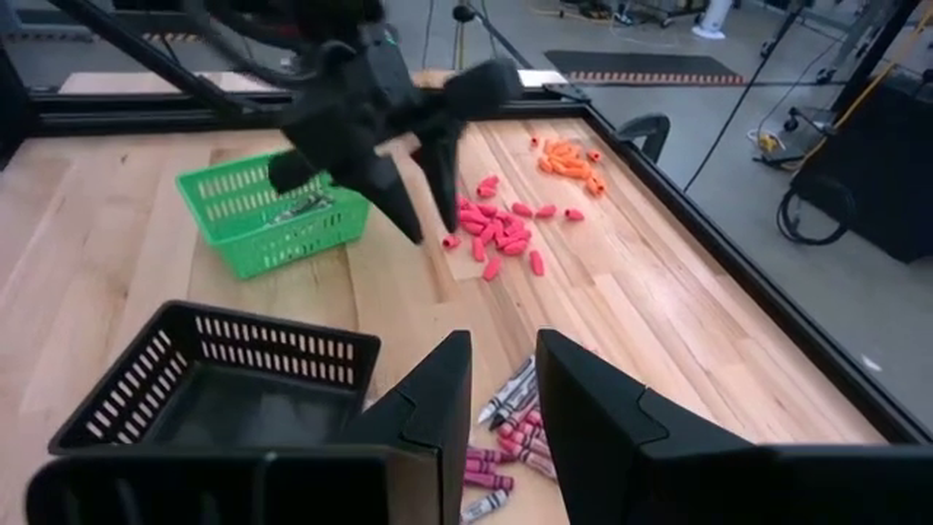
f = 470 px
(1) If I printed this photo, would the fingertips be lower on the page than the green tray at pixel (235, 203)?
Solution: yes
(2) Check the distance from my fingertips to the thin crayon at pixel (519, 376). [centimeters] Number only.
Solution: 27
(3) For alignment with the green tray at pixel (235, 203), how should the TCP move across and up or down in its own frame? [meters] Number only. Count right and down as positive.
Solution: [-0.24, 0.05]
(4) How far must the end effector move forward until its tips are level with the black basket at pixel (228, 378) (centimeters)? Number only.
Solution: 20
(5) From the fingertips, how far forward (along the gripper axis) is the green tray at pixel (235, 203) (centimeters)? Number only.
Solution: 36
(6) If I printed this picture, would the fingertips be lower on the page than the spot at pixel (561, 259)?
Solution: yes
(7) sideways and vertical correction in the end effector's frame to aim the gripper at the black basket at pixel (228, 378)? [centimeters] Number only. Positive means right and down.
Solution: [-19, 14]
